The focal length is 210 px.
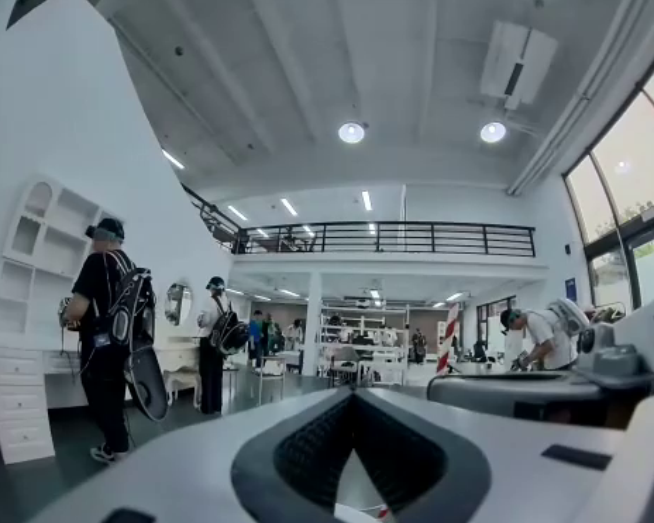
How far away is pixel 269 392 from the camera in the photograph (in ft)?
10.266

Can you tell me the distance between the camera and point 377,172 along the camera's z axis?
18.028ft

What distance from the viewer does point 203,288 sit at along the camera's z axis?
304.9 cm

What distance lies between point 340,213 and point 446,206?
13.429 ft

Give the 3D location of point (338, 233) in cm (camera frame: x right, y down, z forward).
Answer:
(30.9, -74.9, 560.2)

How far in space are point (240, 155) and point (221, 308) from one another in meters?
6.070

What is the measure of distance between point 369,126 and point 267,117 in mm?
2770

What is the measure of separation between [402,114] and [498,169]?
2.950 meters

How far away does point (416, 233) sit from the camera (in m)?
4.862

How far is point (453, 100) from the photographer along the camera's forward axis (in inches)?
149.28

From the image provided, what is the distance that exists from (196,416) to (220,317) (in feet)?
3.973

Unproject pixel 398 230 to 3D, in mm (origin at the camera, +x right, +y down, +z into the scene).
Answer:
(1701, -770, 4932)

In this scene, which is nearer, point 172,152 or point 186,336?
point 186,336

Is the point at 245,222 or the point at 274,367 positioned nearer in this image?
the point at 274,367

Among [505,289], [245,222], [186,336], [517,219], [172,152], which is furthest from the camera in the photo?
[245,222]

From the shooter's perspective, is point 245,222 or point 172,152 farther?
point 245,222

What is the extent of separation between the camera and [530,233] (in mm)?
3926

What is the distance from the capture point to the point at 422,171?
5.113 meters

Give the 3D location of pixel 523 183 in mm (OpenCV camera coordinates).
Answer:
(4899, -2122, 3985)

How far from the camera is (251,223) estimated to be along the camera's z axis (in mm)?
9798

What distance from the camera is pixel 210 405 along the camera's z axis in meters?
2.066

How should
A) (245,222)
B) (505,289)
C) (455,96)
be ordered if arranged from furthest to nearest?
(245,222)
(505,289)
(455,96)

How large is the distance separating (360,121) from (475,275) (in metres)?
4.700
